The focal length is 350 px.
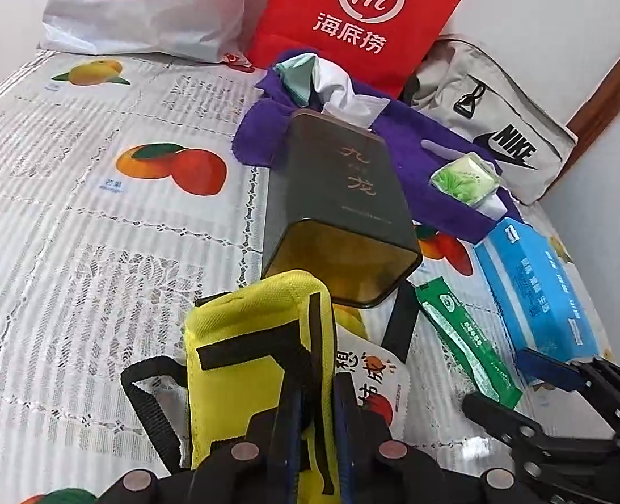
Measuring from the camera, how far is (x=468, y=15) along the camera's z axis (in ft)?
1.52

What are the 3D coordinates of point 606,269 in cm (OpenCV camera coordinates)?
(63.9, 1.3, 55.3)

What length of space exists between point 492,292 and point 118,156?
13.83 inches

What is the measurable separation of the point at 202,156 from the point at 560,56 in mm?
740

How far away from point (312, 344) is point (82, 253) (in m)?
0.14

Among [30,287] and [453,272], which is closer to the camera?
[30,287]

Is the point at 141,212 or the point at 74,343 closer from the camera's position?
the point at 74,343

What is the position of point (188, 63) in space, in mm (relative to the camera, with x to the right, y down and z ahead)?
(-143, -228, 356)

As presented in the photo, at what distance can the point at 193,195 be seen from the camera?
0.745ft

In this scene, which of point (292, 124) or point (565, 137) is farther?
point (565, 137)

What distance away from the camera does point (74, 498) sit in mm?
92

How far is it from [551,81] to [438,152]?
1.439 ft

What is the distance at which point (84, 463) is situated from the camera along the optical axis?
104mm

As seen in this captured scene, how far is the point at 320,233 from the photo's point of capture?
0.566ft

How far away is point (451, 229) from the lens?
0.33 m

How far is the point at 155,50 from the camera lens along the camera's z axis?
1.044ft

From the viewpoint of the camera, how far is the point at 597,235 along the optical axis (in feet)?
1.92

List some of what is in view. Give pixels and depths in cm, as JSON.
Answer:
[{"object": "snack packet", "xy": [374, 377], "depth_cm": 18.7}, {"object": "yellow pouch", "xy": [259, 354], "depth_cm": 12.3}, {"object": "bench", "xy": [37, 240], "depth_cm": 15.7}]
